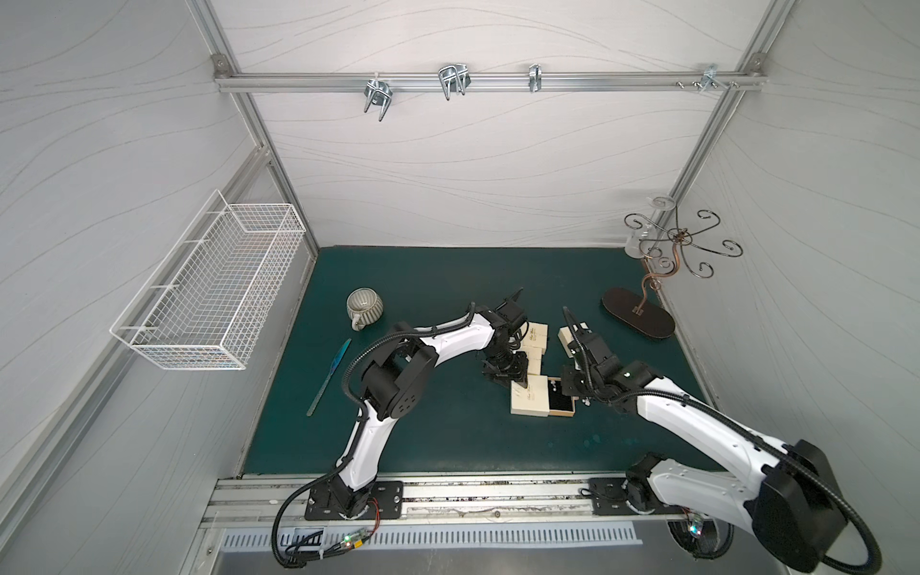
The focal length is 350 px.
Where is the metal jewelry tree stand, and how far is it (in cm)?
(667, 239), 82.4 cm
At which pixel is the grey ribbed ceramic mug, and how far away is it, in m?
(364, 304), 1.074 m
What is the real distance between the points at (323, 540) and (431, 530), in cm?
21.5
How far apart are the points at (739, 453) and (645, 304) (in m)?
0.618
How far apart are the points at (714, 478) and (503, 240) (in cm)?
86.8
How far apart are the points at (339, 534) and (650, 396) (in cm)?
66.0
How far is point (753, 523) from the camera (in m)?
0.449
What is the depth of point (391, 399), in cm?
52.9
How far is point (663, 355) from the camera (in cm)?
99.6
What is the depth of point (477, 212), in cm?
116.4
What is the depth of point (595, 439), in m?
0.837
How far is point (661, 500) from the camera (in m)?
0.633
